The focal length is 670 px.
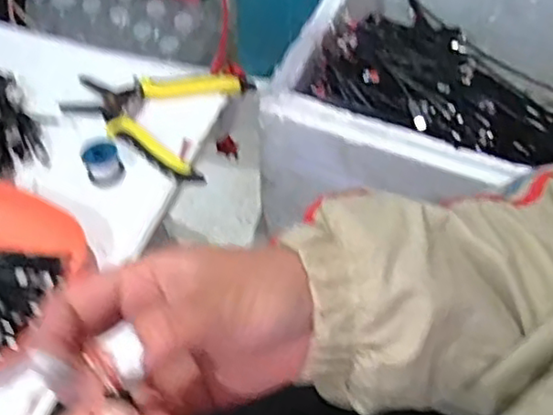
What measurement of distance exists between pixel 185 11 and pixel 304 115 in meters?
0.620

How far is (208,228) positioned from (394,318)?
33.25 inches

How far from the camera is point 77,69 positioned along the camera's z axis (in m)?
0.620

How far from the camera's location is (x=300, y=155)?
65.5 centimetres

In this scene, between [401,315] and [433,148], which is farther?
[433,148]

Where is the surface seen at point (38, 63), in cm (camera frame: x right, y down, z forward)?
(-22.5, -13.6, 62.9)

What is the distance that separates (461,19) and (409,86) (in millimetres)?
245

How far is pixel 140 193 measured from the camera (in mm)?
540

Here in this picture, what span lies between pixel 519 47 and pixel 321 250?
623 millimetres

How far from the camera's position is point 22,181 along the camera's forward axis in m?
0.546

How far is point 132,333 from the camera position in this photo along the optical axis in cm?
25.6

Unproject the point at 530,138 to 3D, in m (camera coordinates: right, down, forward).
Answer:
(0.266, -0.072, 0.716)

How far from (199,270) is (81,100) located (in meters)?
0.365

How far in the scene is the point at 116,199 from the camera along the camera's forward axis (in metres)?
0.539

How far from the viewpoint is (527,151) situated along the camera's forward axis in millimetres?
719

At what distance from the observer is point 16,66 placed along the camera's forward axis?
0.623 metres

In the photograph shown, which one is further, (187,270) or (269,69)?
(269,69)

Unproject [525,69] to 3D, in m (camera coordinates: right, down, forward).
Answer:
(0.307, -0.171, 0.843)

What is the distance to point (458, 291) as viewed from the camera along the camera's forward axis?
316 millimetres

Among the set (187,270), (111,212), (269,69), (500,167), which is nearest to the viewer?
(187,270)

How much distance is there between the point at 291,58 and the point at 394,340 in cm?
43.6

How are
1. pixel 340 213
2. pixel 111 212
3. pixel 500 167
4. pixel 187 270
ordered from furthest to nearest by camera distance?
pixel 500 167 → pixel 111 212 → pixel 340 213 → pixel 187 270
